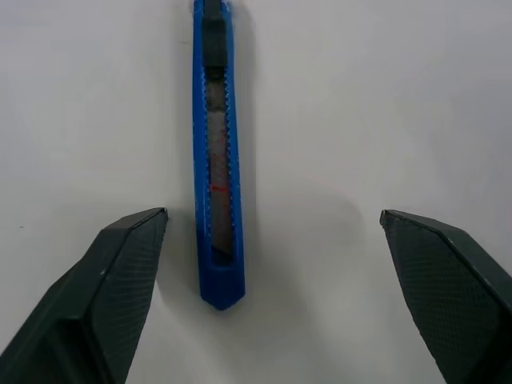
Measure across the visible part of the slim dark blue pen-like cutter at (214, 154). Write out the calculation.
Real size ~ 1.4 cm
Edges: (193, 155), (237, 153)
Size in pixels = sqrt((237 - 193)**2 + (155 - 153)**2) = 44 px
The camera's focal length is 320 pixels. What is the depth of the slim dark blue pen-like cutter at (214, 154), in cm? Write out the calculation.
Depth = focal length * real size / size in pixels = 320 * 1.4 / 44 = 10.2 cm
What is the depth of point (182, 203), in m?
0.102
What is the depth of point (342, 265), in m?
0.106
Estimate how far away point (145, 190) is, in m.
0.101
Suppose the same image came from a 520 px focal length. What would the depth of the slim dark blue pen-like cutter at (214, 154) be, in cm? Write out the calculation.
Depth = focal length * real size / size in pixels = 520 * 1.4 / 44 = 16.5 cm
